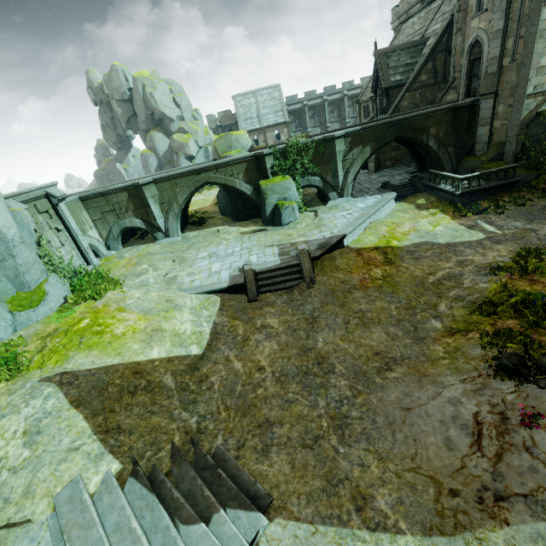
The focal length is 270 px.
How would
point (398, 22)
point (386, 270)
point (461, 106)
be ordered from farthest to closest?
1. point (398, 22)
2. point (461, 106)
3. point (386, 270)

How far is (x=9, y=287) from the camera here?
480 inches

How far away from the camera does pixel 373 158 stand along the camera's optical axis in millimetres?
27531

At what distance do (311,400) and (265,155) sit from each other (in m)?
16.8

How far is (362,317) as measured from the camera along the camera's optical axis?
11273 mm

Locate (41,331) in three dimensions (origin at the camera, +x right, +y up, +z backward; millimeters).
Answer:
(-9644, -2433, -11367)

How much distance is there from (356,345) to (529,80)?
20.2 meters

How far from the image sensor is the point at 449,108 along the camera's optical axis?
19.2 meters

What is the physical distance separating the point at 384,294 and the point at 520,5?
19.8 m

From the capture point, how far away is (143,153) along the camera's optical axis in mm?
47906

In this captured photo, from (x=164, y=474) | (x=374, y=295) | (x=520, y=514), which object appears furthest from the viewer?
(x=374, y=295)

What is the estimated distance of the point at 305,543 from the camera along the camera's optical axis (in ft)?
18.0

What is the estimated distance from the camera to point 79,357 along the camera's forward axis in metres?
9.67

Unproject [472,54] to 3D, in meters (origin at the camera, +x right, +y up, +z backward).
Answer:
(14.56, 15.99, -19.95)

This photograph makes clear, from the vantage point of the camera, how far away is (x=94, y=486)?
6.52 meters

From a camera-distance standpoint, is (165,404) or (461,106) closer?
(165,404)

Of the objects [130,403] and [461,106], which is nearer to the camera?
[130,403]

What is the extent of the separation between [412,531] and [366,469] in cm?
139

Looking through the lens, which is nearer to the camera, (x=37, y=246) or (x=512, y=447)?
(x=512, y=447)

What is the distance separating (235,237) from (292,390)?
13.2 m

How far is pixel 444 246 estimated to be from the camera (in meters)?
15.1

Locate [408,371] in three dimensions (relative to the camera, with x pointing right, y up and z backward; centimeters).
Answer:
(432, -315, -873)

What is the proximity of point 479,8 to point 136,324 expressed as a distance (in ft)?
96.1
